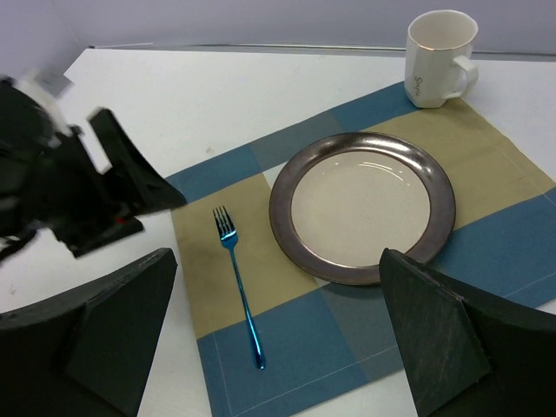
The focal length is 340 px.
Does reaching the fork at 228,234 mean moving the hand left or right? Left
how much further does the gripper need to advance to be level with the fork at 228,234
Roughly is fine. Approx. 19 centimeters
